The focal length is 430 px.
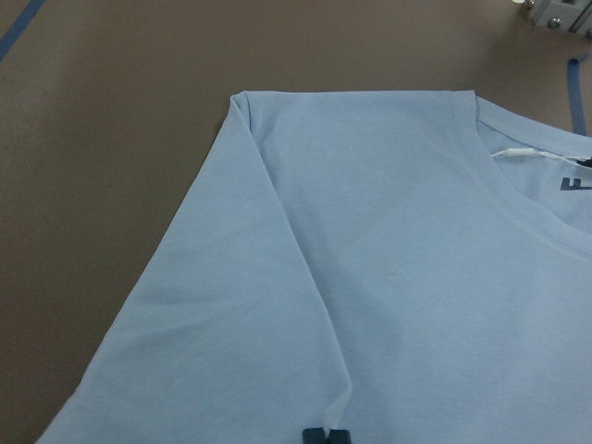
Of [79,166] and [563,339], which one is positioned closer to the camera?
[563,339]

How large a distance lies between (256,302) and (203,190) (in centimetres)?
7.5

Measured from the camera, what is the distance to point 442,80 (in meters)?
0.313

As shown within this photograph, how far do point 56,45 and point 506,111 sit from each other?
31.5 centimetres

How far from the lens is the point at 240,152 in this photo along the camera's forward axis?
26.5 cm

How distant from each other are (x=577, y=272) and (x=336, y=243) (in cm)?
14.3

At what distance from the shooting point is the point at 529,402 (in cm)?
21.5

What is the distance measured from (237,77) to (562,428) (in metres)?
0.278

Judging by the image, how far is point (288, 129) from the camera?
0.277 meters

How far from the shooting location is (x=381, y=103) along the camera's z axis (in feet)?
0.971

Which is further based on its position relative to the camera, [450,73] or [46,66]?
[450,73]

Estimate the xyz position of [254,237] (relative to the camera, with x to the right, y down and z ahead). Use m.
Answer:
(-0.023, 0.007, 0.241)

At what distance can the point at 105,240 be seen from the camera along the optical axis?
0.766 feet

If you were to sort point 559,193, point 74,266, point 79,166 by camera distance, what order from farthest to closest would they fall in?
point 559,193 → point 79,166 → point 74,266

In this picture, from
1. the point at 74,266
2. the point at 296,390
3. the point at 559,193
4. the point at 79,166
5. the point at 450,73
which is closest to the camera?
the point at 296,390

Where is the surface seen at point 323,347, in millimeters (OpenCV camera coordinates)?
(13, 61, 214)

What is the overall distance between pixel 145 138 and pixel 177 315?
116mm

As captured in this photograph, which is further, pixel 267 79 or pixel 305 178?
pixel 267 79

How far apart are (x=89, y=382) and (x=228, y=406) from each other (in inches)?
2.57

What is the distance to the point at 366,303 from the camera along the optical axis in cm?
23.0

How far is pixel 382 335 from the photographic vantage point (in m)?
0.223

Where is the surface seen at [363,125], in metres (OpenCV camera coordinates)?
(0.045, -0.066, 0.286)

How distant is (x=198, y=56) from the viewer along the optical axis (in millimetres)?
300
